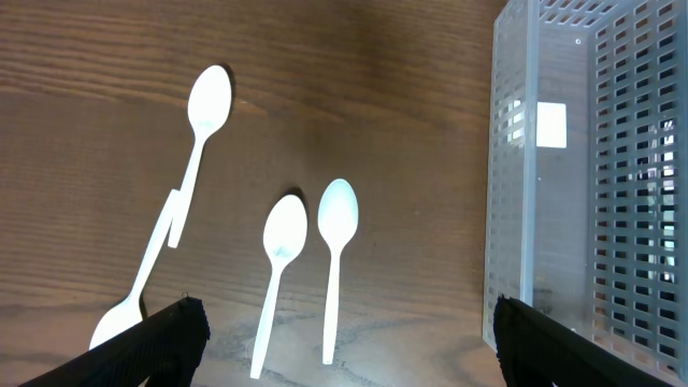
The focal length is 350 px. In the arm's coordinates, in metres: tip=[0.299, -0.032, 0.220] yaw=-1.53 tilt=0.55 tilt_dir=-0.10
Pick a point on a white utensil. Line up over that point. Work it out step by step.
White utensil: at (287, 221)
Where the gripper would land: (323, 253)
Offset right in the image ≈ -0.033 m
Offset up in the image ≈ 0.028 m
Image right, in the arm's axes = (cos(yaw), sin(yaw)) = (cos(-1.53), sin(-1.53)) = (0.041, -0.999)
Image up, in the arm's axes = (-sin(yaw), cos(yaw)) = (0.999, 0.041)
Move = offset right × image right + offset up × image up = -0.033 × (0.041, -0.999) + 0.028 × (0.999, 0.041) = (0.027, 0.034) m
New position = tip + move = (0.299, -0.032) + (0.027, 0.034) = (0.326, 0.002) m
Distance to move = √(0.027² + 0.034²) = 0.043 m
Lined up before moving (within 0.02 m)? 0.043 ≥ 0.02, so no
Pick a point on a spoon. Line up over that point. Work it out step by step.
Spoon: at (209, 106)
Where the gripper would land: (323, 253)
Offset right in the image ≈ -0.107 m
Offset up in the image ≈ 0.132 m
Image right, in the arm's axes = (cos(yaw), sin(yaw)) = (cos(-1.53), sin(-1.53)) = (0.041, -0.999)
Image up, in the arm's axes = (-sin(yaw), cos(yaw)) = (0.999, 0.041)
Move = offset right × image right + offset up × image up = -0.107 × (0.041, -0.999) + 0.132 × (0.999, 0.041) = (0.127, 0.112) m
New position = tip + move = (0.299, -0.032) + (0.127, 0.112) = (0.426, 0.080) m
Distance to move = √(0.127² + 0.112²) = 0.169 m
Lined up before moving (within 0.02 m)? 0.169 ≥ 0.02, so no
